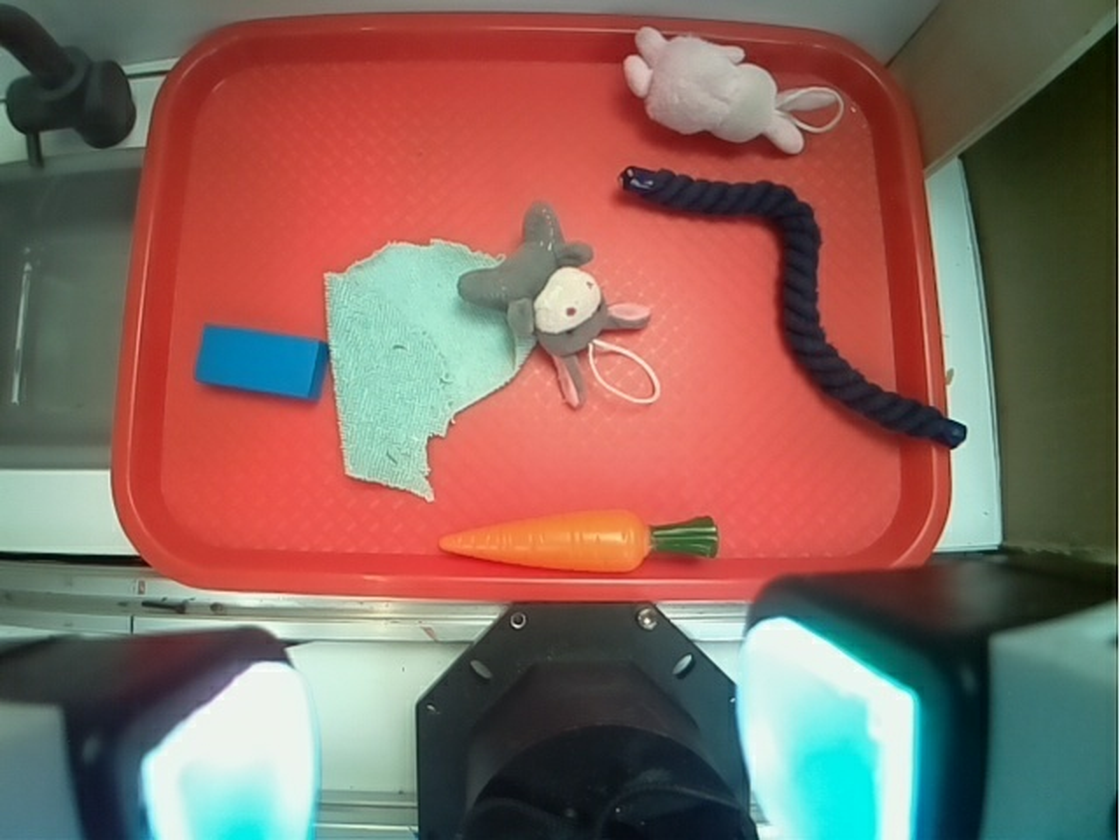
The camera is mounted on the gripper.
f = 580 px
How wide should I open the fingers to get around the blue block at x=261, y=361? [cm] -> 3 cm.
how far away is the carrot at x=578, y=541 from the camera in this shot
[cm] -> 26 cm.
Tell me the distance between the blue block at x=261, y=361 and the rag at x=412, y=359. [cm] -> 7 cm.
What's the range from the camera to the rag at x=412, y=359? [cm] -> 28 cm.
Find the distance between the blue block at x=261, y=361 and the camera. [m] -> 0.27 m.
